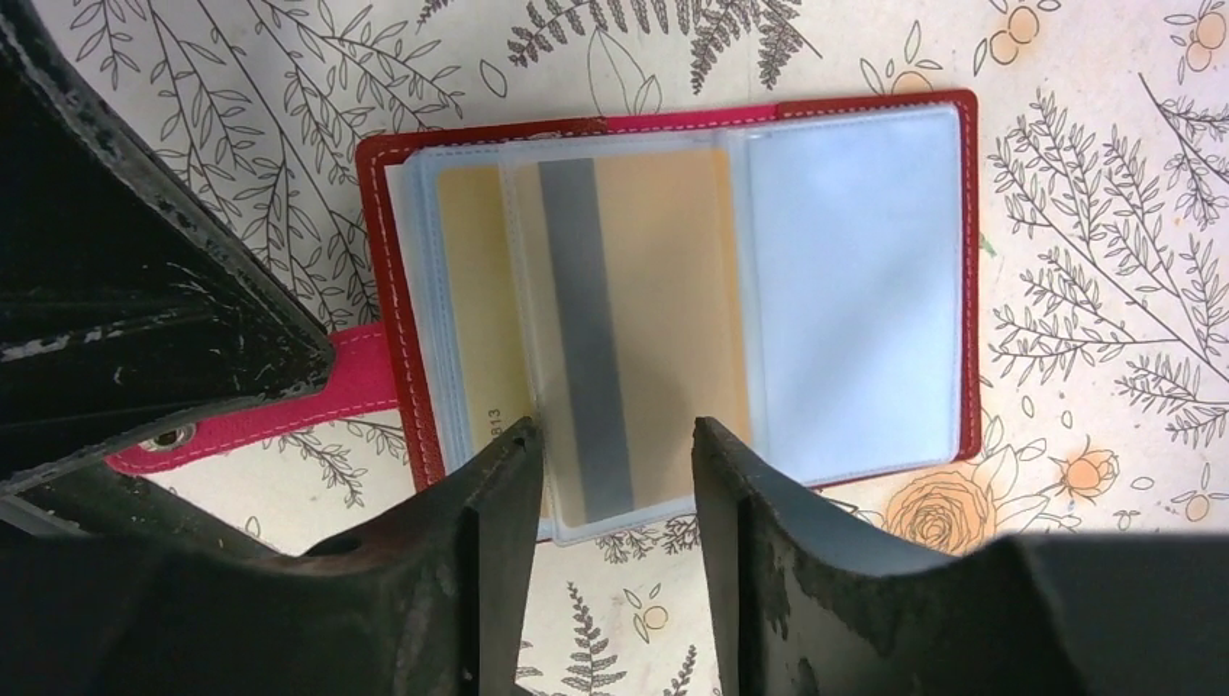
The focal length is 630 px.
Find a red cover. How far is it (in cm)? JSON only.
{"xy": [386, 151], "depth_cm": 14.4}
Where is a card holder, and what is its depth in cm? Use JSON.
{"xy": [667, 279], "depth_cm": 15.0}
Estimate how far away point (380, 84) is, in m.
0.14
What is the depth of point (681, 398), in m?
0.16
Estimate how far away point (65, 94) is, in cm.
6.9
